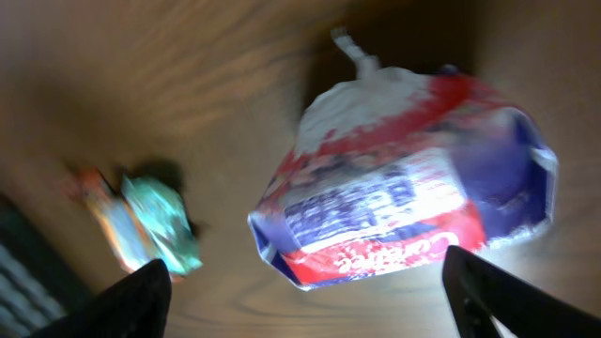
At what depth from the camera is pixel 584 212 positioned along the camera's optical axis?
0.220 metres

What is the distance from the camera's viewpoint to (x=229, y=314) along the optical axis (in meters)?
0.411

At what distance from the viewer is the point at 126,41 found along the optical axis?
0.262 meters

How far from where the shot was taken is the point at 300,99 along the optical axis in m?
0.242

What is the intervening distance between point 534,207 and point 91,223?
470 mm

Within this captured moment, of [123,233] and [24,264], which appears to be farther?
[24,264]

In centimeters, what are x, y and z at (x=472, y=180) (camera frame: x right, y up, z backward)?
(6.8, -0.5, -11.8)

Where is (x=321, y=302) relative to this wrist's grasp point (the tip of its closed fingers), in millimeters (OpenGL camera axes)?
(27, -120, -253)

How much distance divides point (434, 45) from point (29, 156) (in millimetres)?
462

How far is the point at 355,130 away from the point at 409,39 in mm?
94

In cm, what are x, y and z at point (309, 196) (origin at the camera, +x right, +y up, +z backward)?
(0.5, -1.3, -14.2)

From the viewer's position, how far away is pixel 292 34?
0.221 metres

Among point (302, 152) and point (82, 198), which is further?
point (82, 198)

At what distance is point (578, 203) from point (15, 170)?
0.602m

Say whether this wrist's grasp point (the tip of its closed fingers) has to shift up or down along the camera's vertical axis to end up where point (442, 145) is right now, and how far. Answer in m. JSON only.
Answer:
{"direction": "up", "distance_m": 0.043}

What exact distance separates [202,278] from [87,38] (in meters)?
0.291

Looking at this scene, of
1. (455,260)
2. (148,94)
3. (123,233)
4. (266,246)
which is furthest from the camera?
(123,233)

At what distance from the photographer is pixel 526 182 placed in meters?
0.119

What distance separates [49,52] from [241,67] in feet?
0.665

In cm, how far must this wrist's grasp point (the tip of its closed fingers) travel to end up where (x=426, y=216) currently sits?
6.3

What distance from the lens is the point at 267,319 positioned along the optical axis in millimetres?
393

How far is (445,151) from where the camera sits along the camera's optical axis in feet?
0.391

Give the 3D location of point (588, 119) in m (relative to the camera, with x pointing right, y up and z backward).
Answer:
(0.186, 0.031, -0.193)

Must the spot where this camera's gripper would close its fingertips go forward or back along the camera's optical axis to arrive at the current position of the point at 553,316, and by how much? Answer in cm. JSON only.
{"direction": "back", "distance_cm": 3.8}

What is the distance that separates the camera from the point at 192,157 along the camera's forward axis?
301mm

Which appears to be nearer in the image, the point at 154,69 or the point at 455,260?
the point at 455,260

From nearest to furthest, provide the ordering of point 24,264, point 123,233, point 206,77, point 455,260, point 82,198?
point 455,260 < point 206,77 < point 123,233 < point 82,198 < point 24,264
